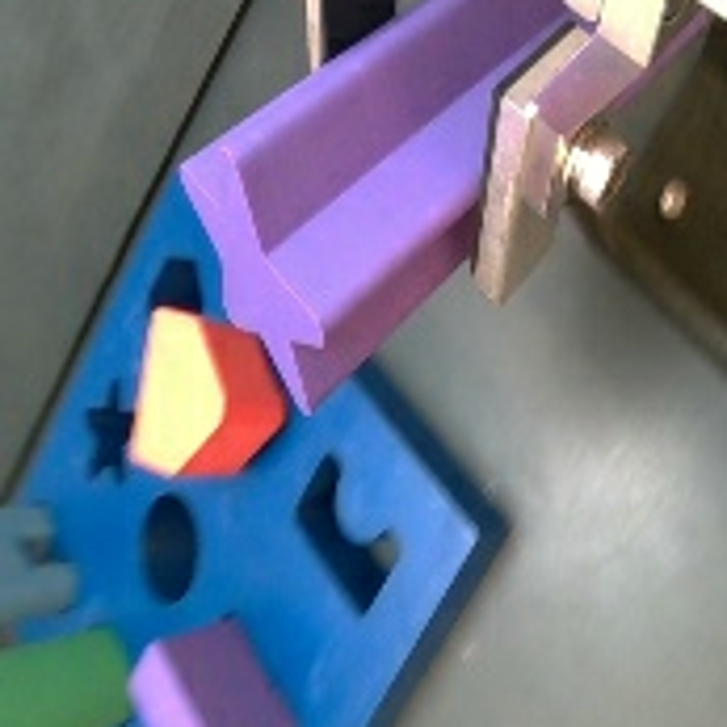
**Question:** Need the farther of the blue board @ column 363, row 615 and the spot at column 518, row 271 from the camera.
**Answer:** The blue board @ column 363, row 615

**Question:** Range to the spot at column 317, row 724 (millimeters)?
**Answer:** 301 millimeters

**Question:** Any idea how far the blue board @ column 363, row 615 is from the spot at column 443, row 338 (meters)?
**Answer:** 0.110 meters

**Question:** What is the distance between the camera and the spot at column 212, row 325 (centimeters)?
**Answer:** 29.4 centimeters

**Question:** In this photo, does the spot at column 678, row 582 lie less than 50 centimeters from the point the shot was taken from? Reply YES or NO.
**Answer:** YES

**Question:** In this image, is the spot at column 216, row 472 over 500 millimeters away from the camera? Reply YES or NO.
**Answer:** NO

